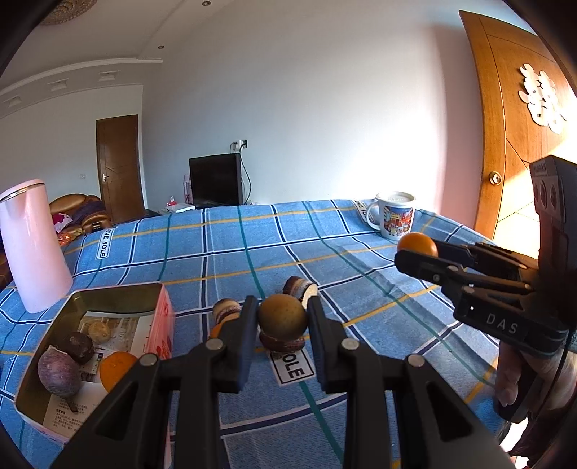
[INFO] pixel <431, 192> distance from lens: 0.943 metres
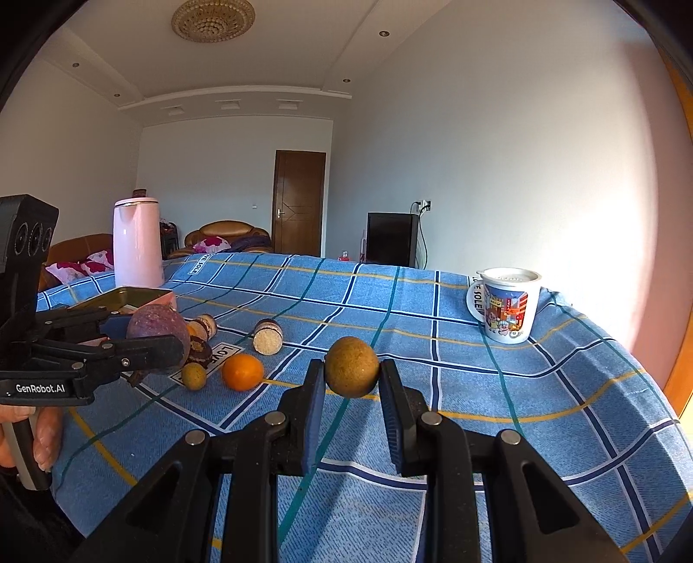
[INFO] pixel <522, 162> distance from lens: 0.925 metres
